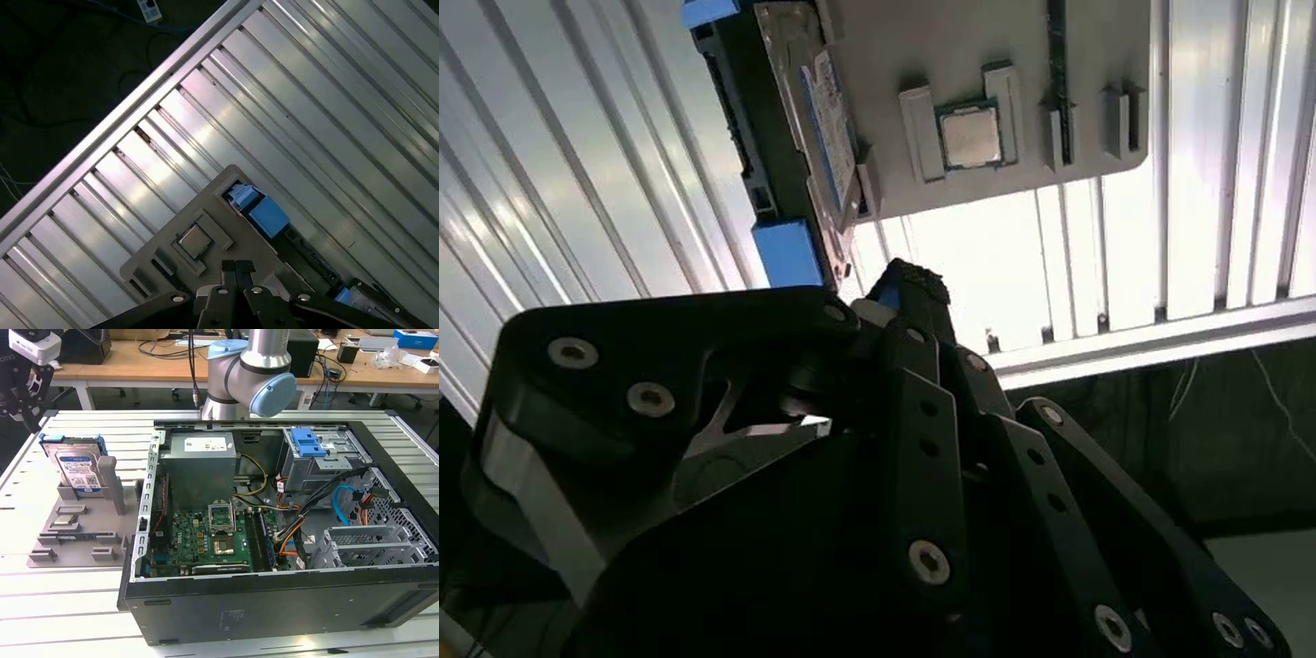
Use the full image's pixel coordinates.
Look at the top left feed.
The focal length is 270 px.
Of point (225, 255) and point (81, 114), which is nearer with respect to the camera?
point (225, 255)

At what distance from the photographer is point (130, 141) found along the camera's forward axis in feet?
1.20

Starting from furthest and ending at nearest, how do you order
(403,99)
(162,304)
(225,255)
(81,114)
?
(81,114) → (403,99) → (225,255) → (162,304)

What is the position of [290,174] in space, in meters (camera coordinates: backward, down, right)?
(-0.371, 0.010, 0.099)

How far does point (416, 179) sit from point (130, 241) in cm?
40.3

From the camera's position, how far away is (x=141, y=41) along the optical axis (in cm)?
120.7

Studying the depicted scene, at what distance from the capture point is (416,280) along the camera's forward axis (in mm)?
373

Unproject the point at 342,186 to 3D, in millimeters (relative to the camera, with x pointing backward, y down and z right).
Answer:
(-373, 26, 173)

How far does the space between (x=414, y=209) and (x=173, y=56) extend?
1.296ft

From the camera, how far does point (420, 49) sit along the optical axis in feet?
1.26

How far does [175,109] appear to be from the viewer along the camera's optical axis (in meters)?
0.37

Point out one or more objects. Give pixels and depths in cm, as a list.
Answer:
- disk (269, 217): 20.8 cm

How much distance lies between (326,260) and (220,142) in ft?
0.71

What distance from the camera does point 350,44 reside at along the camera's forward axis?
0.38 m

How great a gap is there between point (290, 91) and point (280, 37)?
78 millimetres

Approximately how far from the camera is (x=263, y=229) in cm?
20.4

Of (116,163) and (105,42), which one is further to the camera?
(105,42)

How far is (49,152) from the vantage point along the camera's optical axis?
3.887 feet
